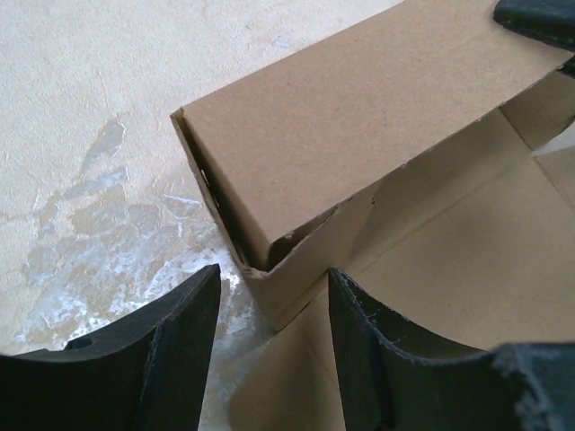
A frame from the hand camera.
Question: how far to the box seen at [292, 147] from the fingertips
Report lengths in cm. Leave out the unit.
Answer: 7.4

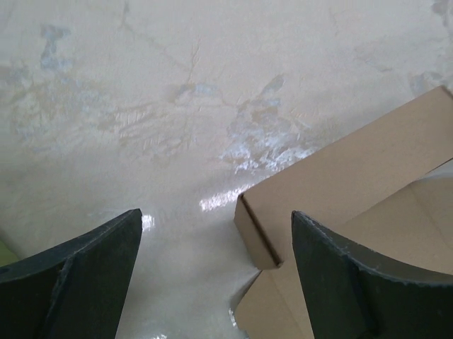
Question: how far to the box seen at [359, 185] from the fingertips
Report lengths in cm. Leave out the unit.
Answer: 9.8

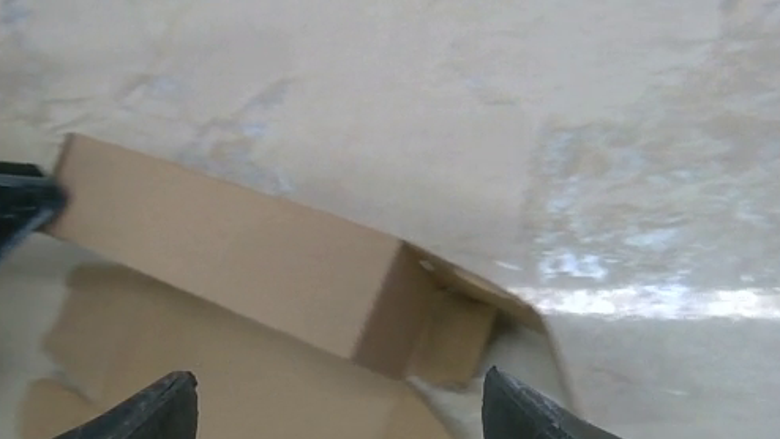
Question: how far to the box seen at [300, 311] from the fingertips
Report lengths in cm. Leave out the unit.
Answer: 8.9

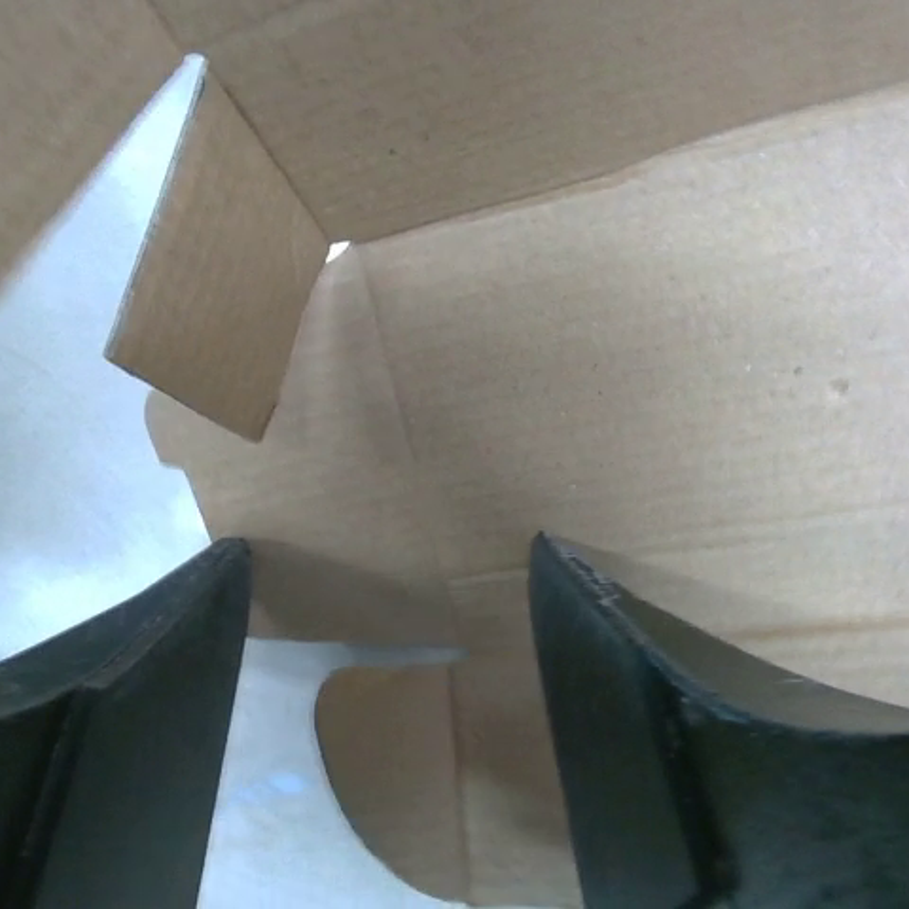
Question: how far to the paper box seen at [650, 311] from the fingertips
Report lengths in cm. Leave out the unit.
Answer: 7.0

